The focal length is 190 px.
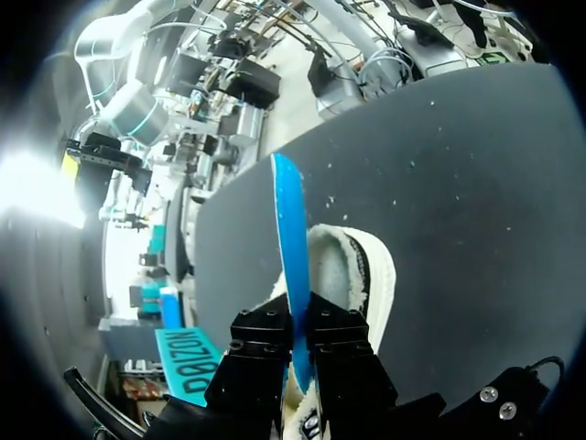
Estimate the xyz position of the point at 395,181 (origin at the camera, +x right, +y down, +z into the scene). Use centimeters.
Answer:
(8.0, -3.5, 14.3)

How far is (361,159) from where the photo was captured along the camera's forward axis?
16.9 centimetres

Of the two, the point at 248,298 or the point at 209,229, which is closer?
the point at 248,298

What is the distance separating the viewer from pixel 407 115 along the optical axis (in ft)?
0.437

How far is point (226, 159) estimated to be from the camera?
2.044 m

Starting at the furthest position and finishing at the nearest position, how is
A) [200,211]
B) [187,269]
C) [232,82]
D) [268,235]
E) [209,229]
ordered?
[232,82], [187,269], [200,211], [209,229], [268,235]

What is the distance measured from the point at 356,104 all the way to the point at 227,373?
38.58 inches

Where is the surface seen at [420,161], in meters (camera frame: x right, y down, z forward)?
(0.098, -0.050, 0.126)

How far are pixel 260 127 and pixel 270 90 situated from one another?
0.449 meters

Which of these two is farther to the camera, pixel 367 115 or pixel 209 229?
pixel 209 229

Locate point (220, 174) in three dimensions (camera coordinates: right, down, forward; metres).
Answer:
(-1.114, -0.719, 2.555)

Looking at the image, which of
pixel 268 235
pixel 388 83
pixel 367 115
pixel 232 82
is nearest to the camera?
pixel 367 115

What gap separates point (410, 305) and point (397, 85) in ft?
3.297

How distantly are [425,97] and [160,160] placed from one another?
3766mm

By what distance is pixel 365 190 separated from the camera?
0.163 metres

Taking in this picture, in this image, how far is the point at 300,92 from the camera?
58.61 inches

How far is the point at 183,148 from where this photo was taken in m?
3.012

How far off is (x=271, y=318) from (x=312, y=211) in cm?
14.3

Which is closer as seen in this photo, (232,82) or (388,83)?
(388,83)

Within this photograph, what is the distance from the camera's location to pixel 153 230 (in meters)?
2.099

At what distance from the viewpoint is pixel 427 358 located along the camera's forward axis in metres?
0.097

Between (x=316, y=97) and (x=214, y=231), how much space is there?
81.1cm

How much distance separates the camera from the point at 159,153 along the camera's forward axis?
2.681 meters
